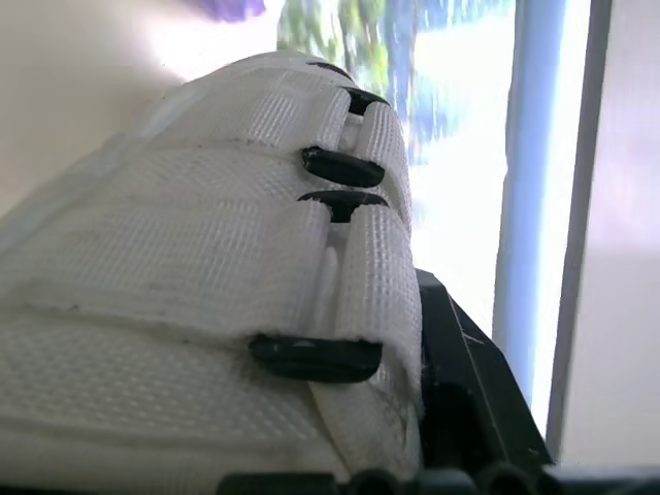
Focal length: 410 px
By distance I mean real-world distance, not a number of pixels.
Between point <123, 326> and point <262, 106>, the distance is 0.051 metres.
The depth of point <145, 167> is 0.082 metres.
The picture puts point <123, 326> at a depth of 0.067 metres.
